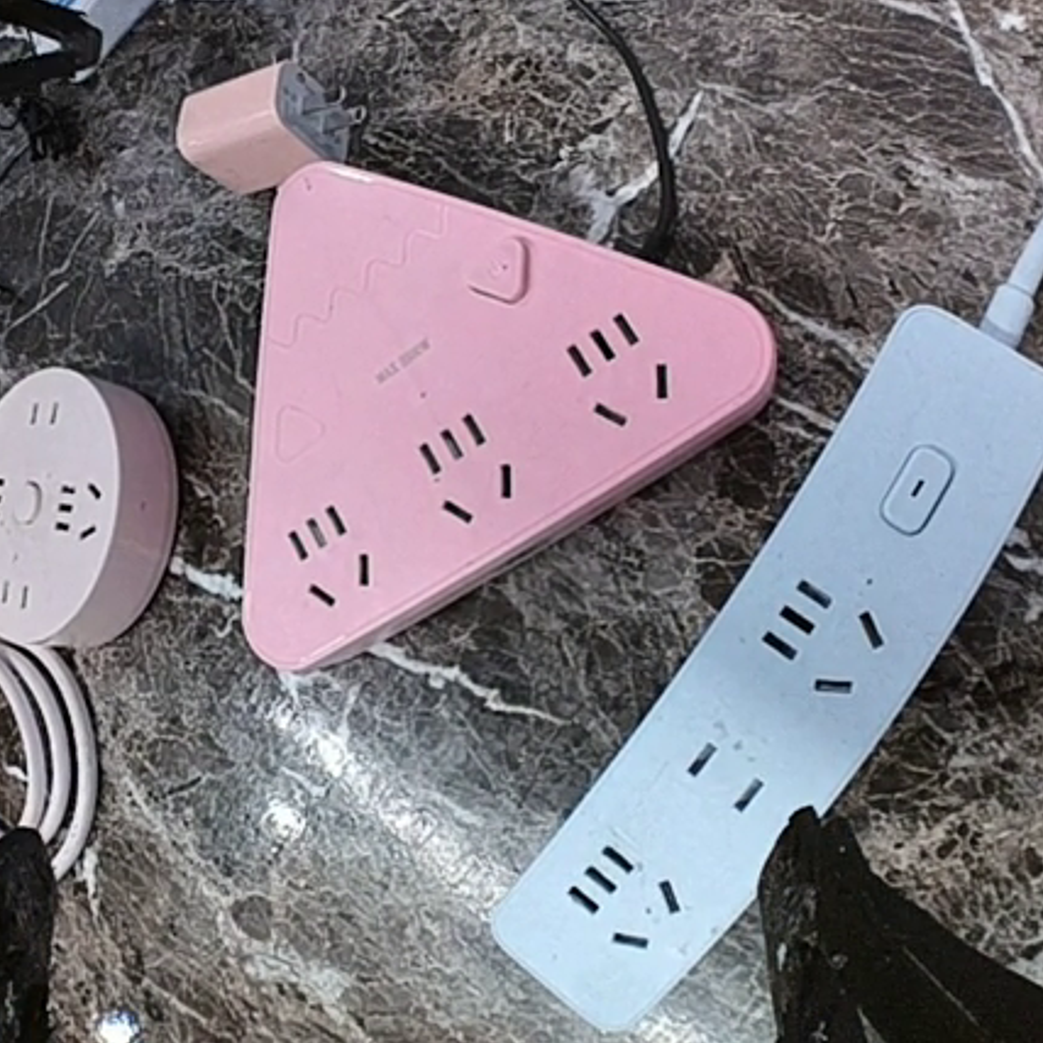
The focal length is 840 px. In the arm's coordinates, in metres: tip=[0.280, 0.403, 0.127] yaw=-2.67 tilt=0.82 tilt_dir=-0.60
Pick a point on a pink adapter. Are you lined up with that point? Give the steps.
Pink adapter: at (479, 374)
Where the gripper would land if it went straight down: (596, 790)
Offset right in the picture ≈ -0.021 m
Offset up in the picture ≈ 0.095 m
Picture right, in the arm's axes = (cos(yaw), sin(yaw)) = (cos(-2.67), sin(-2.67)) = (-0.891, -0.454)
Picture up, in the arm's axes = (-sin(yaw), cos(yaw)) = (0.454, -0.891)
Move = offset right * picture right + offset up * picture up = -0.021 * (-0.891, -0.454) + 0.095 * (0.454, -0.891) = (0.062, -0.075) m
New position = tip + move = (0.280, 0.403) + (0.062, -0.075) = (0.342, 0.328) m
Length of the move = sqrt(0.062^2 + (-0.075)^2) = 0.097 m
Lined up (within 0.02 m)? 0.097 >= 0.02, so no
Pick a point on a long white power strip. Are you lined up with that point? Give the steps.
Long white power strip: at (870, 570)
Where the gripper would land if it went straight down: (596, 790)
Offset right in the picture ≈ 0.060 m
Offset up in the picture ≈ 0.043 m
Picture right, in the arm's axes = (cos(yaw), sin(yaw)) = (cos(-2.67), sin(-2.67)) = (-0.891, -0.454)
Picture up, in the arm's axes = (-sin(yaw), cos(yaw)) = (0.454, -0.891)
Move = offset right * picture right + offset up * picture up = 0.060 * (-0.891, -0.454) + 0.043 * (0.454, -0.891) = (-0.034, -0.066) m
New position = tip + move = (0.280, 0.403) + (-0.034, -0.066) = (0.246, 0.337) m
Length of the move = sqrt((-0.034)^2 + (-0.066)^2) = 0.074 m
Lined up (within 0.02 m)? 0.074 >= 0.02, so no
